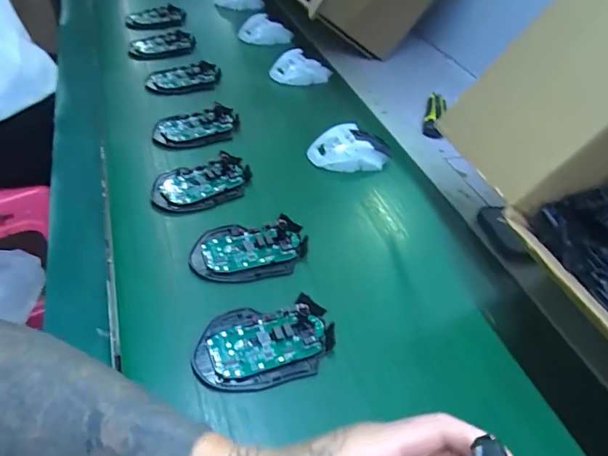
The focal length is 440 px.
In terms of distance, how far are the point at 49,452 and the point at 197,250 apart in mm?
219

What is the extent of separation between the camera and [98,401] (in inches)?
9.93

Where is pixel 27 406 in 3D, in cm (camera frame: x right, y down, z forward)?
(-15.3, 9.9, 24.4)

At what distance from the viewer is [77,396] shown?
0.831ft

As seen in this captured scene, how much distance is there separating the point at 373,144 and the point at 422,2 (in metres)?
0.440

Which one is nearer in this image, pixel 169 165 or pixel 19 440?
pixel 19 440

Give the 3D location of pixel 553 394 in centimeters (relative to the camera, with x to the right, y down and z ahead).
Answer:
(28.2, 18.9, 50.0)

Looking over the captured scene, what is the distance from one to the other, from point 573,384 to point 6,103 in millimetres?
891

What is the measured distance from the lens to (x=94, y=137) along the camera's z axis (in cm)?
55.1

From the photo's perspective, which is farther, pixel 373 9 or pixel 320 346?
pixel 373 9

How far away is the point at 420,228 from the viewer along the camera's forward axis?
699 mm

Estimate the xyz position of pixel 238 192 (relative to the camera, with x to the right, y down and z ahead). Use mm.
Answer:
(-77, -41, 518)

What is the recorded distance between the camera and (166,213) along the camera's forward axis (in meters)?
0.477

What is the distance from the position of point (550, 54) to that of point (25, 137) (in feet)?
2.667

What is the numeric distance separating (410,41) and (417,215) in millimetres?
437

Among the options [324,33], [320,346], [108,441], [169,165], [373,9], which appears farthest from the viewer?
[373,9]

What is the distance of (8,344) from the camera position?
0.267m

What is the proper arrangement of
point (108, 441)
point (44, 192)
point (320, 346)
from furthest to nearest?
point (44, 192)
point (320, 346)
point (108, 441)

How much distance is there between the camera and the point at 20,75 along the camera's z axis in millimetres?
769

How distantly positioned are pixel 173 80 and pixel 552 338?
64.0 centimetres

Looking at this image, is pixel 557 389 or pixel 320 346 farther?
pixel 557 389

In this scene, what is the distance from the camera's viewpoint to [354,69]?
0.784 metres

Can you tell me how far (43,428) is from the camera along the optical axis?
244mm
